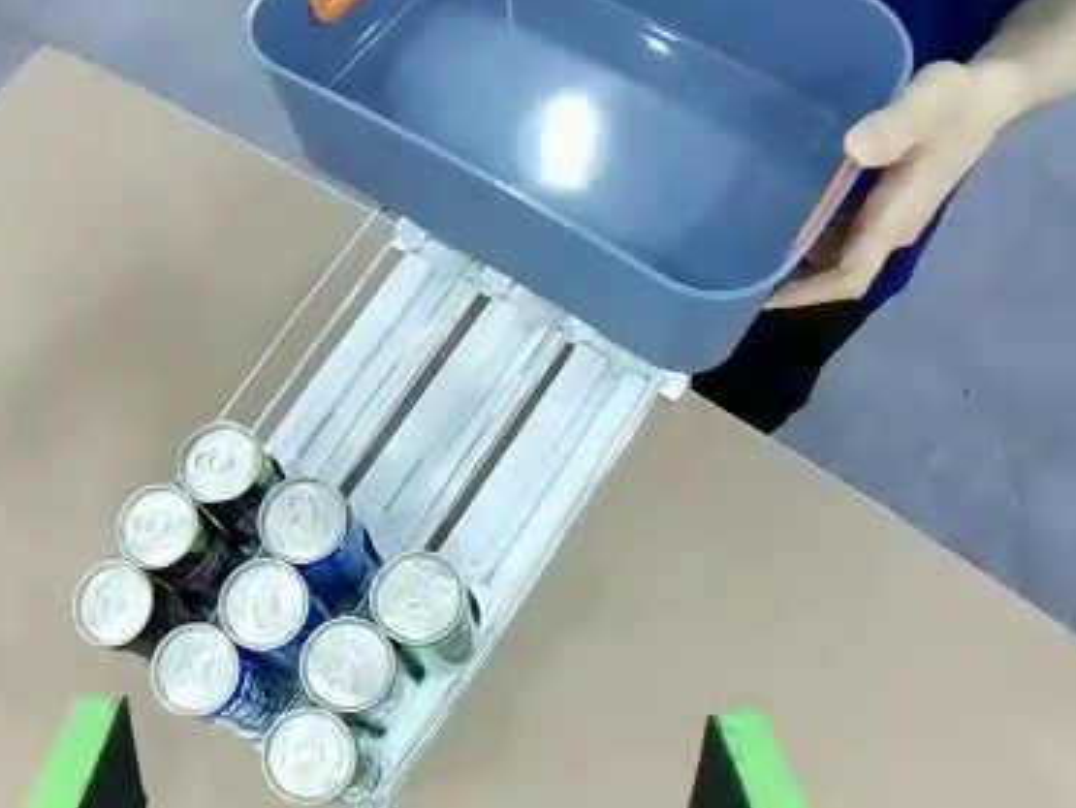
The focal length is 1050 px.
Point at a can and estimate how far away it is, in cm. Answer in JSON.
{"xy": [205, 675], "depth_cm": 56.1}
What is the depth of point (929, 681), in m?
0.634
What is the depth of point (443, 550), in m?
0.706
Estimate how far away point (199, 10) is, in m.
2.028
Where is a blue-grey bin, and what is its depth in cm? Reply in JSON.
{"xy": [565, 71], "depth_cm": 54.9}
